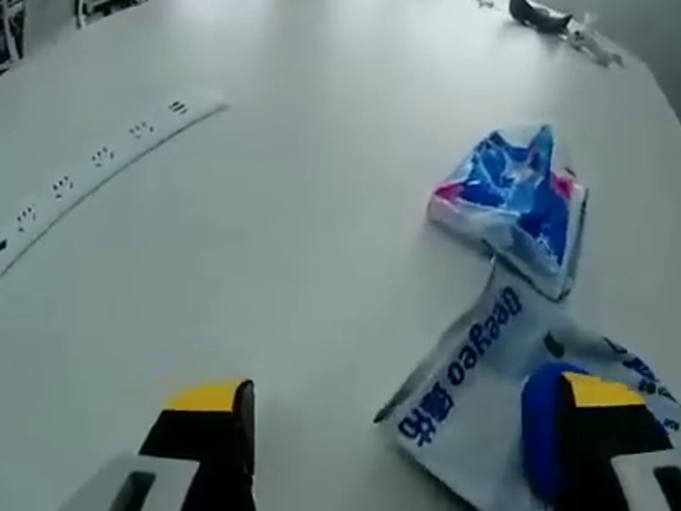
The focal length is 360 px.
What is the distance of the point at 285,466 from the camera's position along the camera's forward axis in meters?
0.133

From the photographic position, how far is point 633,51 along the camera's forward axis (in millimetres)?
1179

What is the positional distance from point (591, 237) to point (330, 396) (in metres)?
0.229

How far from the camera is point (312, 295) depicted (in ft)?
0.609

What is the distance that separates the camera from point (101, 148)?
24.7cm

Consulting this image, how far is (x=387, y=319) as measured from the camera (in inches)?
7.12

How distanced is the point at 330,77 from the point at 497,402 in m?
0.328

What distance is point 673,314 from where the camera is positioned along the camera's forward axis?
18.6 centimetres

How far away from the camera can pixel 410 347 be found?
0.171m

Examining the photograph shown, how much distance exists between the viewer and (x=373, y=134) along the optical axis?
0.276 metres

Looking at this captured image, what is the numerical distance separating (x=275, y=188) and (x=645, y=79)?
112.1 cm

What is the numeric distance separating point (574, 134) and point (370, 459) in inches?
15.53

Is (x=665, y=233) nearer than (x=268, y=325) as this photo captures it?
No

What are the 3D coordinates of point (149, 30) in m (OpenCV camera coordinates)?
(-0.324, -0.345, 0.424)

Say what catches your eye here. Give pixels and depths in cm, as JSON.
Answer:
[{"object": "round white table", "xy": [243, 221], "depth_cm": 21.2}, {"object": "flat white-and-blue packet", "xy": [494, 397], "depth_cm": 14.5}, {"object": "long white power strip", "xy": [92, 180], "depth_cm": 22.4}]

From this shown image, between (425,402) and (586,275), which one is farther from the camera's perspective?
(586,275)

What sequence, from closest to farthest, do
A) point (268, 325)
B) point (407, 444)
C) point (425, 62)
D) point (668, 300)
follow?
point (407, 444)
point (268, 325)
point (668, 300)
point (425, 62)

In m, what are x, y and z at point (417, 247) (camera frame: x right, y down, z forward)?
(0.046, -0.005, 0.211)
